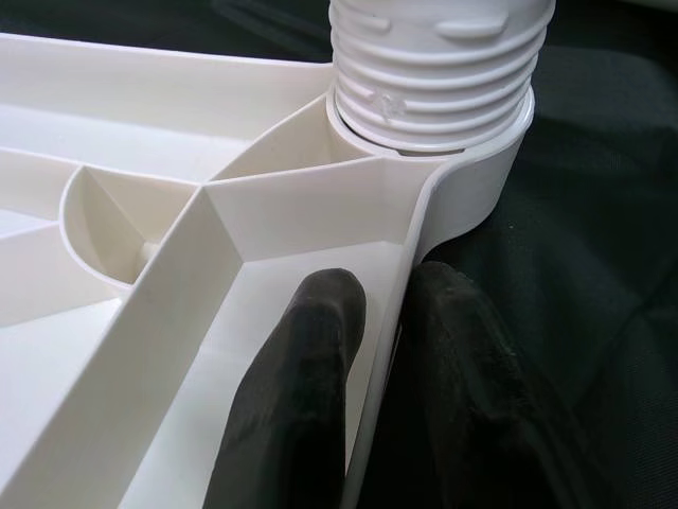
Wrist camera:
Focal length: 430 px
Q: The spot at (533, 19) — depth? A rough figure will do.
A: roughly 10 centimeters
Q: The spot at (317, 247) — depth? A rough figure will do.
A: roughly 14 centimeters
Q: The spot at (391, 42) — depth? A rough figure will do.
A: roughly 10 centimeters
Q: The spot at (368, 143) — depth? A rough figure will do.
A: roughly 13 centimeters
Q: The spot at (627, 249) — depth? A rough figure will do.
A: roughly 14 centimeters
